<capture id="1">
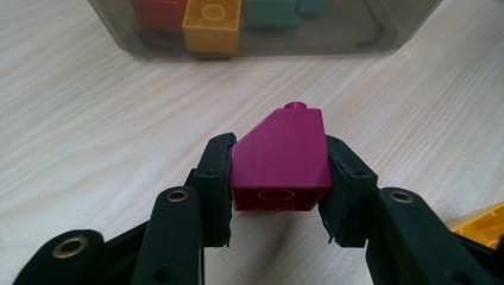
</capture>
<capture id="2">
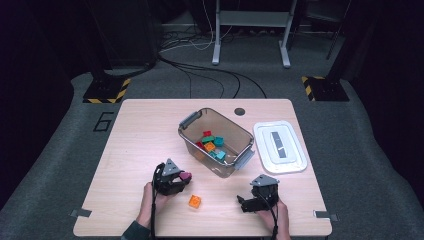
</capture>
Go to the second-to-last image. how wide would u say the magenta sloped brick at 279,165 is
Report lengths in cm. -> 3.4
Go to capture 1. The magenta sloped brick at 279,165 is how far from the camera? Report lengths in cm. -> 8.8
